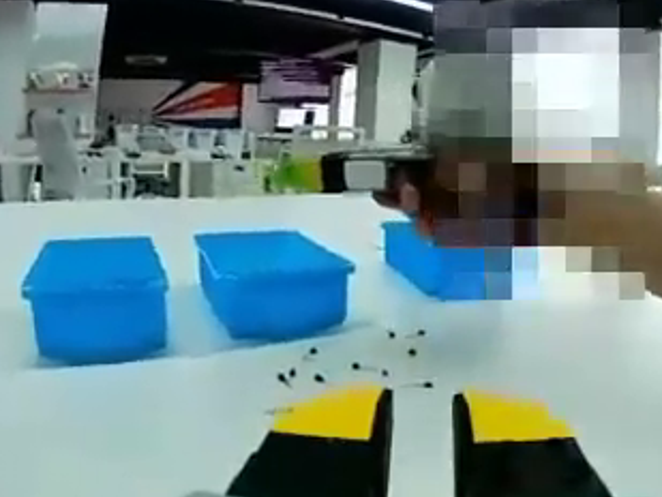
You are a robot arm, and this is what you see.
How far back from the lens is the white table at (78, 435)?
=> 21.7cm.
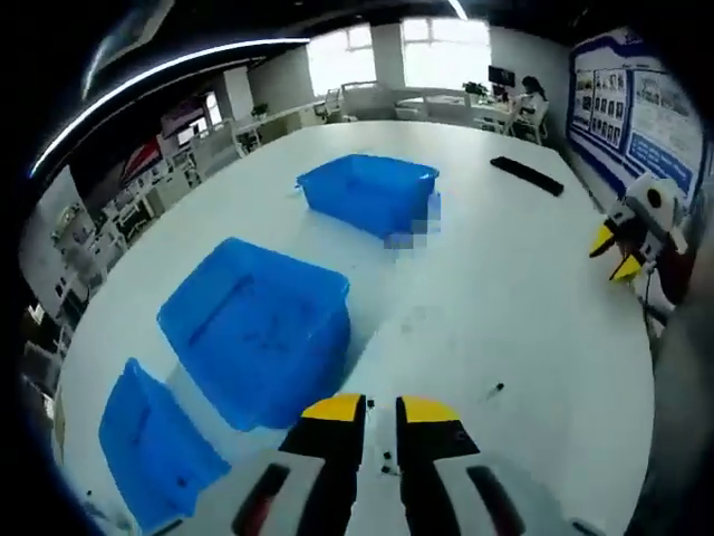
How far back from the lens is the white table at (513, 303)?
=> 19.5cm.
